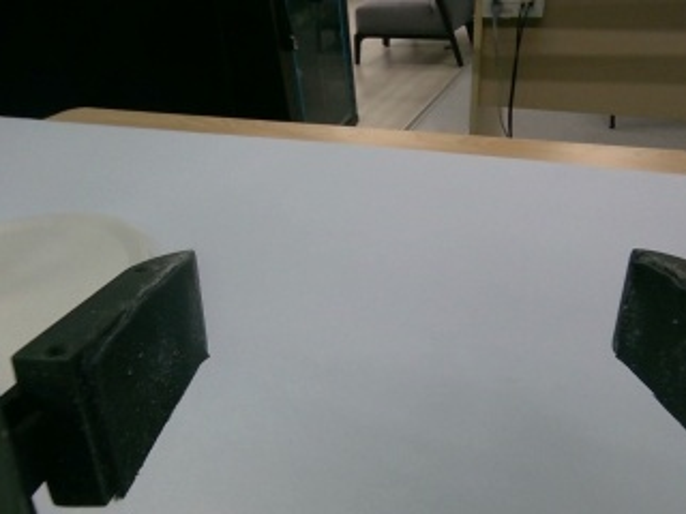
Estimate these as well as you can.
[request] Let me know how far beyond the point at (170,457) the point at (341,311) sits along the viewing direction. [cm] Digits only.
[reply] 6
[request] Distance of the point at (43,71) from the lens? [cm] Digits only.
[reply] 131
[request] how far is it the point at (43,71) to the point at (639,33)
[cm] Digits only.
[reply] 162
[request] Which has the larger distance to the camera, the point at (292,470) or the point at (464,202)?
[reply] point at (464,202)
